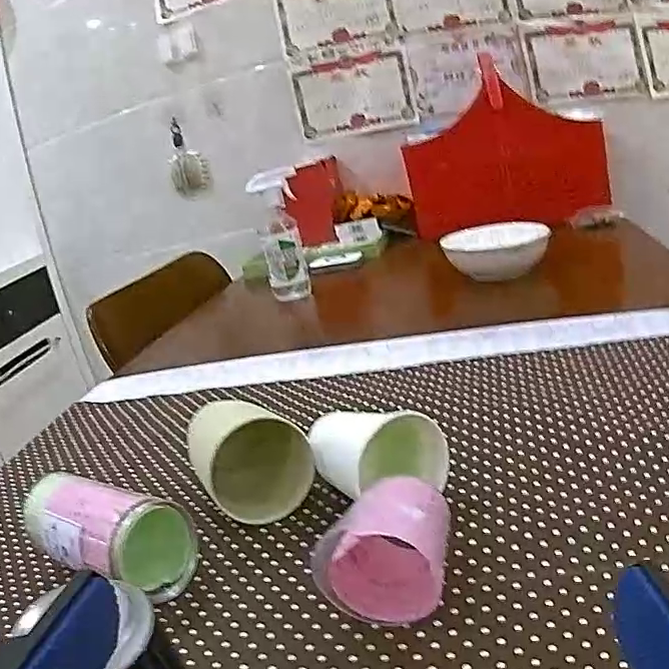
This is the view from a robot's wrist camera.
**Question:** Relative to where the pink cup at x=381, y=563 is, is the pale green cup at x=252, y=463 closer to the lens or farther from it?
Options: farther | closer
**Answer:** farther

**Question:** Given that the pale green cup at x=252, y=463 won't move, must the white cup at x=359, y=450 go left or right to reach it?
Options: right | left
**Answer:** left

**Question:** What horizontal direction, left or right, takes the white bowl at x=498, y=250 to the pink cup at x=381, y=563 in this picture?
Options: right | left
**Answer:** left

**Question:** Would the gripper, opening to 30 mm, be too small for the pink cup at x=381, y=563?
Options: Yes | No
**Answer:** Yes

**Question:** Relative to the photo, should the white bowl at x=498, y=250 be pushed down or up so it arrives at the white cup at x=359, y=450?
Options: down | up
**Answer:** down

